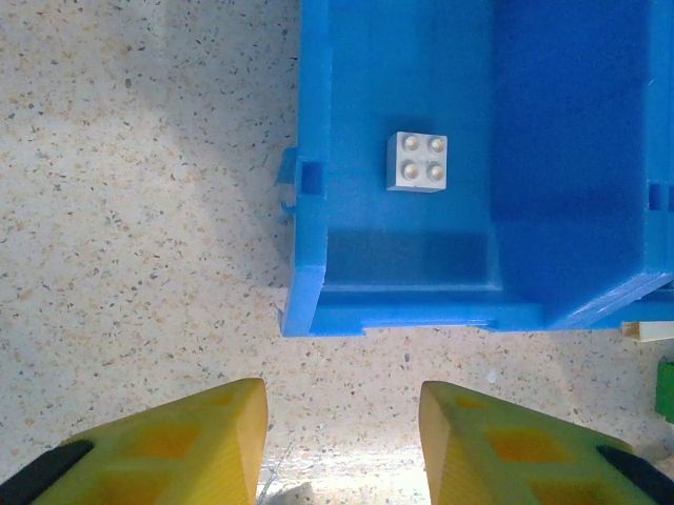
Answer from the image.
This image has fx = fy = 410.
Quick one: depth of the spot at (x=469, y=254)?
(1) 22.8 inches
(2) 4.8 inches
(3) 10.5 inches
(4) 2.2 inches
(3)
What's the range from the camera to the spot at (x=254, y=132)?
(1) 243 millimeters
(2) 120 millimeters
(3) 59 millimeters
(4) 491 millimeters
(1)
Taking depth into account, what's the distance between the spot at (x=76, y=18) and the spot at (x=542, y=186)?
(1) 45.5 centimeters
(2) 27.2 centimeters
(2)
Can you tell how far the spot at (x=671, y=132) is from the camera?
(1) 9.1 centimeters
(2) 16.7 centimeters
(2)
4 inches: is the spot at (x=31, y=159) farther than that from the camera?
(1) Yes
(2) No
(1)
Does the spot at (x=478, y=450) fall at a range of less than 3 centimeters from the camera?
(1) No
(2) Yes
(1)
